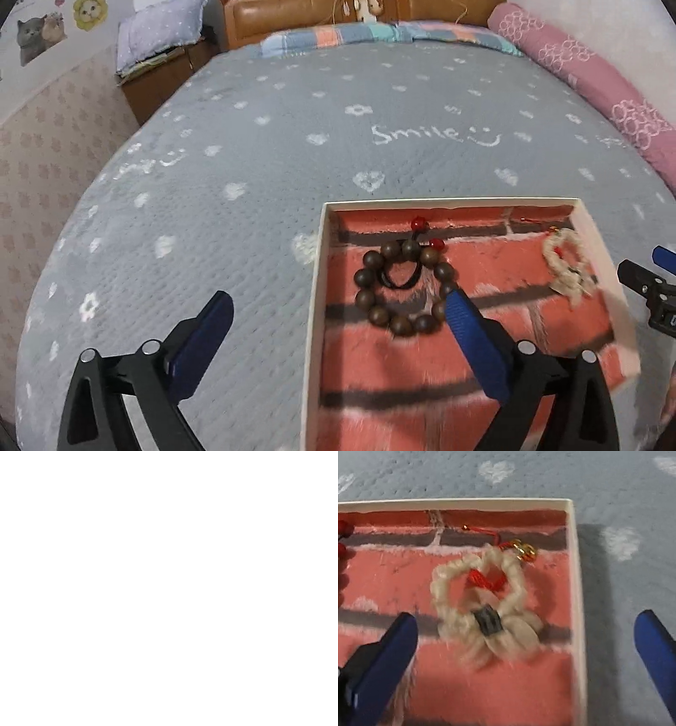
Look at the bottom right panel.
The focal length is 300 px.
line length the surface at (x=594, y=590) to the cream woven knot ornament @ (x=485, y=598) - 8.6cm
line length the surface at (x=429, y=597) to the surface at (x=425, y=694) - 7.7cm
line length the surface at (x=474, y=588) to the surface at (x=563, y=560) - 7.5cm
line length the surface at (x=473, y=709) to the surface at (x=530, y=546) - 13.7cm
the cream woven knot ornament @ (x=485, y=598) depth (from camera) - 21.7cm
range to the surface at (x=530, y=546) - 24.4cm
